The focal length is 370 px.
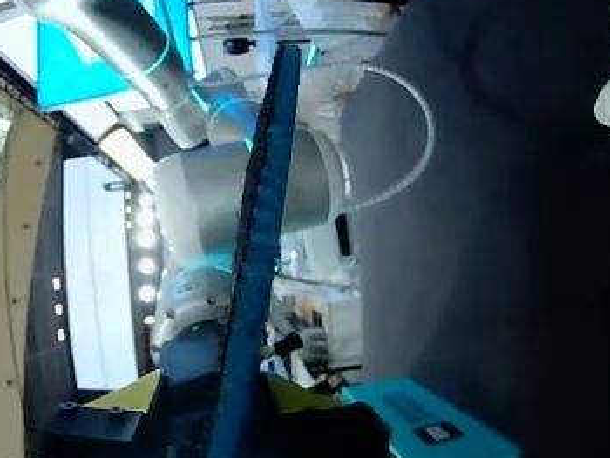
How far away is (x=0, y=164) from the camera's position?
4.150 meters

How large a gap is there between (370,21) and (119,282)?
558.0cm

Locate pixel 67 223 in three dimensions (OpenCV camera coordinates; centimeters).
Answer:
(-418.1, -10.5, 556.6)

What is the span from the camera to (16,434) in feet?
12.310

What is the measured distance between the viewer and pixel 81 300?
214.00 inches

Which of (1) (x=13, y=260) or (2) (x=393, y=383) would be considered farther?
(1) (x=13, y=260)

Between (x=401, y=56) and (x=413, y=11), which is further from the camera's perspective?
(x=401, y=56)

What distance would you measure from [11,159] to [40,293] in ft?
7.635

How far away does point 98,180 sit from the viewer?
5.808 m

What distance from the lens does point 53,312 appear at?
16.770 ft

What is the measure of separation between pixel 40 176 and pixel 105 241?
5.381ft

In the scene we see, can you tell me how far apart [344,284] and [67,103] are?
2101 millimetres

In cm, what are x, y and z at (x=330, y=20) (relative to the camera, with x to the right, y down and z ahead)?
(20.0, -115.3, 183.0)

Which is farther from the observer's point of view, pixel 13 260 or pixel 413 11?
pixel 13 260

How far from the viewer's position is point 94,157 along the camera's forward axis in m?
5.841

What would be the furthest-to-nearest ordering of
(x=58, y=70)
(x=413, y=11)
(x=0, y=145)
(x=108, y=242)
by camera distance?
(x=108, y=242) → (x=0, y=145) → (x=58, y=70) → (x=413, y=11)

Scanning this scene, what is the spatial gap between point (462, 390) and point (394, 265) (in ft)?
1.053

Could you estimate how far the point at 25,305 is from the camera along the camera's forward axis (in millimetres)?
4397

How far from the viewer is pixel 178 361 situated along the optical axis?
21.9 centimetres

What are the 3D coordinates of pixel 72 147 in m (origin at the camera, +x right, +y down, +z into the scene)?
(-4.179, -1.558, 5.659)

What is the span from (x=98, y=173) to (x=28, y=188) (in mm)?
1375

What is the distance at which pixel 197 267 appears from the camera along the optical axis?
309 mm

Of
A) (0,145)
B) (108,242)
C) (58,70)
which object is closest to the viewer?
(58,70)
